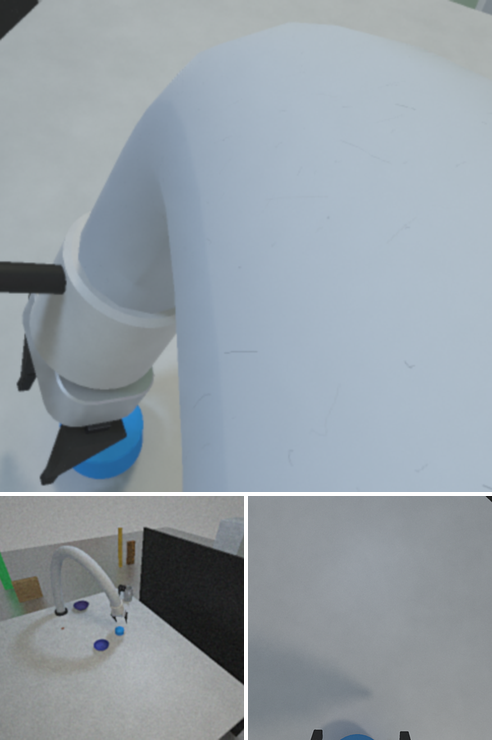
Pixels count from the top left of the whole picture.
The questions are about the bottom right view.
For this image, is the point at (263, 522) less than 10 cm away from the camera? Nope
